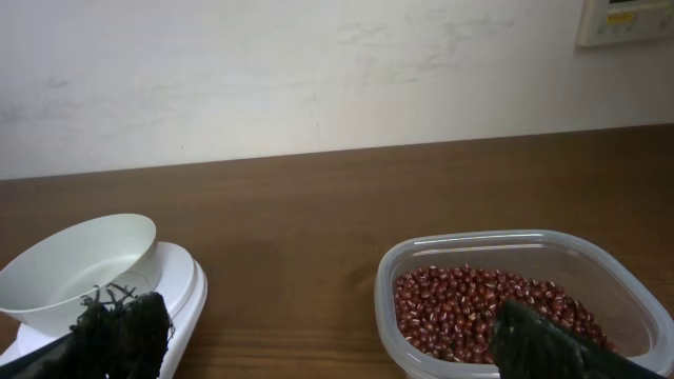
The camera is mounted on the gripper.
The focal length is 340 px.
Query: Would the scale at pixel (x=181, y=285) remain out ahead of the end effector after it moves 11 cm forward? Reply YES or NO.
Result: YES
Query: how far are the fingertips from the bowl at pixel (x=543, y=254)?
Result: 22.6 cm
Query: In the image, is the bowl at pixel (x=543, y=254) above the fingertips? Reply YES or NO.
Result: YES
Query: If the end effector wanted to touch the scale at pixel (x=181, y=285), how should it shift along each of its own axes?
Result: 14.0 cm left, 13.7 cm down and 17.2 cm forward
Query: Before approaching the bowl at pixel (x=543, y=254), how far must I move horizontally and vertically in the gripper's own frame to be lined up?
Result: 15.7 cm right and 8.0 cm down
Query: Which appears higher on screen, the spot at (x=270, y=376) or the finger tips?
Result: the finger tips
